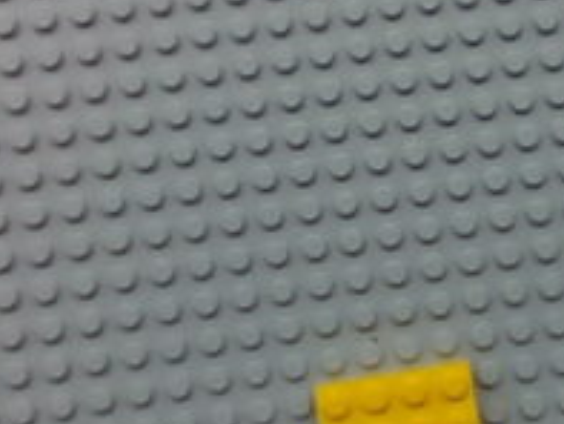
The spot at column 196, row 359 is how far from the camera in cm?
Roughly 27.4 cm.
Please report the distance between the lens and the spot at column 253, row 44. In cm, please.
About 27.4 cm.
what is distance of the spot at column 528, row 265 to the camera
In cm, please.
About 26.9 cm from the camera.
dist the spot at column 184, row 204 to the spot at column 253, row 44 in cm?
Somewhere around 3.7 cm.
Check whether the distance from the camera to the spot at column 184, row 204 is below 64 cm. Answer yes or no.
Yes.
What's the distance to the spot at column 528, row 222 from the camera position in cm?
26.9 cm.
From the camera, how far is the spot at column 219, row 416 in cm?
27.2 cm, roughly.
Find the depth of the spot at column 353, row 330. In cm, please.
27.2 cm from the camera.
